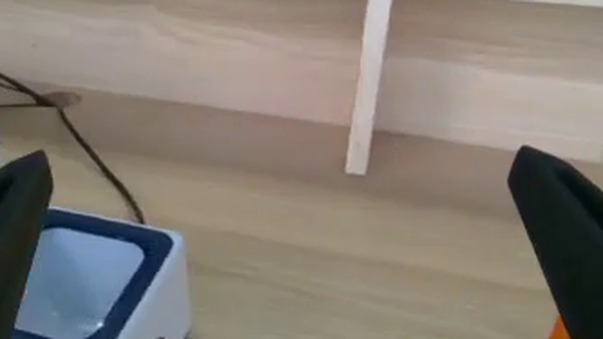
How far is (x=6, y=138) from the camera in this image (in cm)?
53.9

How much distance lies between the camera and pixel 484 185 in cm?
50.8

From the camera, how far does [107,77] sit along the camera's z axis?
647 mm

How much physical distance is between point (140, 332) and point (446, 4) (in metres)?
0.390

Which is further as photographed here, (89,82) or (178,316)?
(89,82)

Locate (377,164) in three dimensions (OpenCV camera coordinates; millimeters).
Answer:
(65, -5, 532)

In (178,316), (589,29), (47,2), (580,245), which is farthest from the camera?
(47,2)

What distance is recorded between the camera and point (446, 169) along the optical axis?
530mm

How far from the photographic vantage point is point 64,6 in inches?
24.33

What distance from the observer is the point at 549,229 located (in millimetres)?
112

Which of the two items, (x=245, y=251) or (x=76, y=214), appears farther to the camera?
(x=245, y=251)

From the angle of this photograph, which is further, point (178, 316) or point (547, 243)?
point (178, 316)

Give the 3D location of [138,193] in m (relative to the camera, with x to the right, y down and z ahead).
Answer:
(-0.132, 0.019, 0.471)

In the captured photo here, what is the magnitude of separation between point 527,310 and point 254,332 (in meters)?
0.169

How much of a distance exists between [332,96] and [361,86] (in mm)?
115

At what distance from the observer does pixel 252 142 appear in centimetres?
56.0

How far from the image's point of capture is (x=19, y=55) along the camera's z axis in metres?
0.658

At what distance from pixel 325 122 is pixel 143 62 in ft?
0.674

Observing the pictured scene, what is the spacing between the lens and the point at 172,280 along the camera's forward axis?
0.290m

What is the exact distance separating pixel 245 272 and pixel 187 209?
0.300 feet

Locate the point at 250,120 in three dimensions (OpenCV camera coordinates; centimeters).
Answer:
(-5.3, -4.9, 60.0)

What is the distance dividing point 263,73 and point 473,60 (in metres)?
0.198

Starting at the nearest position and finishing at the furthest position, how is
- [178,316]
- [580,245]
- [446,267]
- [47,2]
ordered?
[580,245] < [178,316] < [446,267] < [47,2]
